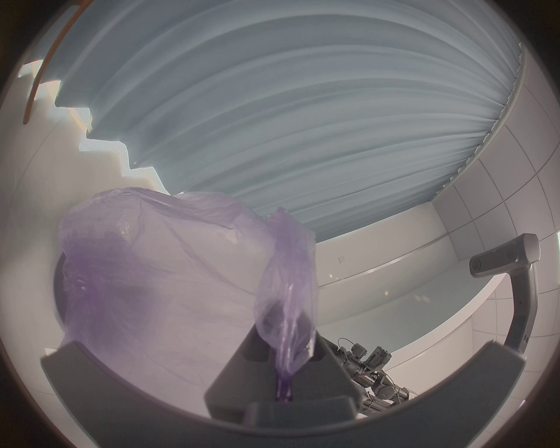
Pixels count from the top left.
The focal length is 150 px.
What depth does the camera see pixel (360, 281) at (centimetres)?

I'd estimate 180.2 centimetres.

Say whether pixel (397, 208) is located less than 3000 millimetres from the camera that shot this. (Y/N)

Y

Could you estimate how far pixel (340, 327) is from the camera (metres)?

Roughly 1.749 metres from the viewpoint.

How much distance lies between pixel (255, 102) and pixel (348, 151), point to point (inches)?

About 19.9 inches, straight-line.

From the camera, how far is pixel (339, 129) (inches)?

Maybe 21.8 inches.

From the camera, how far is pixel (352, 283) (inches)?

It's 71.7 inches away.

